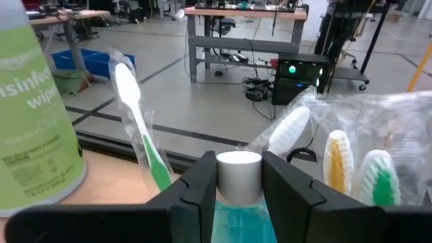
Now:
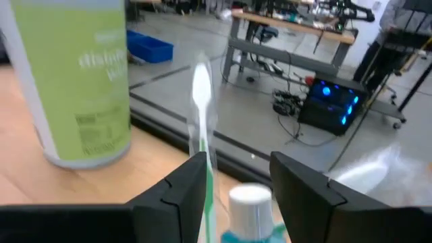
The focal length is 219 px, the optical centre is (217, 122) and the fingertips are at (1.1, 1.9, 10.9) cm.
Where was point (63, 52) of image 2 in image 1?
out of view
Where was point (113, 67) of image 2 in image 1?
[32, 94]
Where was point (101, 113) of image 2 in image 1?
[35, 148]
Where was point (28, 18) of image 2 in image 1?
out of view
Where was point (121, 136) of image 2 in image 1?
[72, 164]
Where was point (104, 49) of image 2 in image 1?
[16, 76]
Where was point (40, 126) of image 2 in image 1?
out of view
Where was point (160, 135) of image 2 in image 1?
[119, 153]
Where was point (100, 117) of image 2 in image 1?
[34, 152]
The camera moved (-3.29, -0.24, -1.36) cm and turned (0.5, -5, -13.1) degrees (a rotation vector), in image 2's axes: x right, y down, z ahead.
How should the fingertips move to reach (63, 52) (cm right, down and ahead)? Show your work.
Same point in image 1: out of view, so can't triangulate
Estimated depth ≈ 19.3 cm
Right of the camera ≈ -13.7 cm
Down from the camera ≈ -6.3 cm
Offset = (right, down, depth) - fingertips = (-13.7, -6.3, 19.3) - (1.1, 1.9, 10.9) = (-14.8, -8.2, 8.4) cm
Is that point where the fingertips would close? no
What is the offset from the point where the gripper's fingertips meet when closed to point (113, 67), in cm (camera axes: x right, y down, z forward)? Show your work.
Same point in image 1: (32, 94)
Lens distortion: small
Corrected for the turn = (32, 94) rotated by (-0.5, 5, 13.1) degrees = (73, 61)
Shift in x = 73 - 113 = -40 px
Pixels from centre = 73 - 217 = -144 px
Depth = (focal length × move right - pixels from centre × move ahead) / shift = (219 × (-3.29) - (-144) × (-1.36)) / (-40) = (-720.51 - 195.84) / (-40) = -916.35 / (-40) = 22.9 cm
Right of the camera = (x - centre x) × depth / focal length = (113 - 217) × 22.9 / 219 = -10.9 cm
Down from the camera = (y - centre y) × depth / focal length = (67 - 122) × 22.9 / 219 = -5.8 cm
Offset = (right, down, depth) - fingertips = (-10.9, -5.8, 22.9) - (1.1, 1.9, 10.9) = (-12.0, -7.7, 12.0) cm
Is that point where the fingertips would close? no
